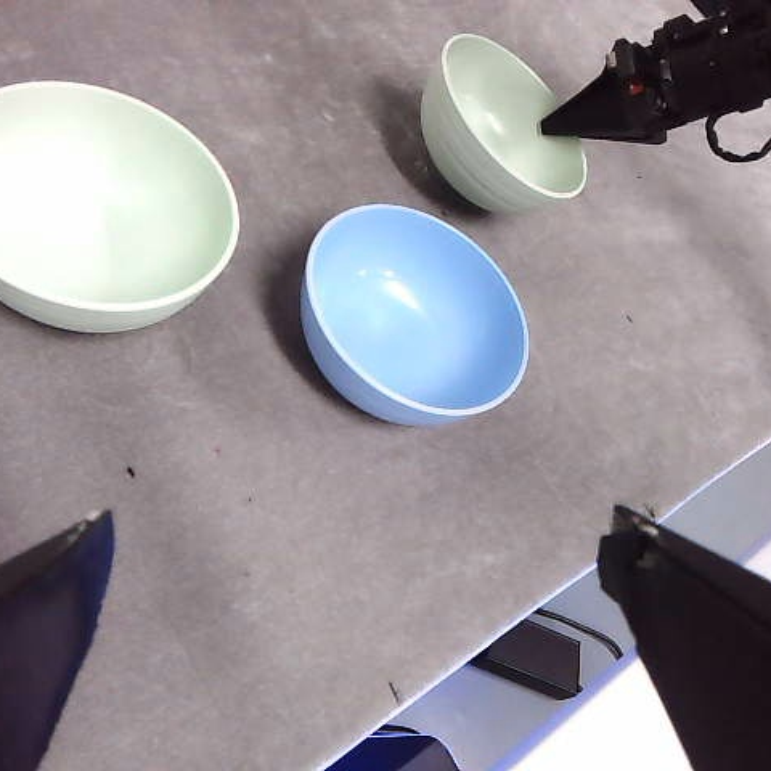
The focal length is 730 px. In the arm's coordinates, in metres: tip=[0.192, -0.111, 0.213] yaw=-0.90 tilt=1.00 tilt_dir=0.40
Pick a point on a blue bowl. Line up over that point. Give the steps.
Blue bowl: at (416, 314)
Going straight down, the gripper lands at: (164, 724)
Gap right in the image ≈ 0.119 m
Gap up in the image ≈ 0.237 m
Image right, in the arm's axes = (cos(yaw), sin(yaw)) = (cos(-0.90), sin(-0.90)) = (0.622, -0.783)
Image up, in the arm's axes = (-sin(yaw), cos(yaw)) = (0.783, 0.622)
Move = gap right × image right + gap up × image up = 0.119 × (0.622, -0.783) + 0.237 × (0.783, 0.622) = (0.260, 0.054) m
Target = tip + move = (0.192, -0.111) + (0.260, 0.054) = (0.452, -0.057) m
Length of the move = √(0.260² + 0.054²) = 0.266 m
Lined up before moving (within 0.02 m)? 0.266 ≥ 0.02, so no
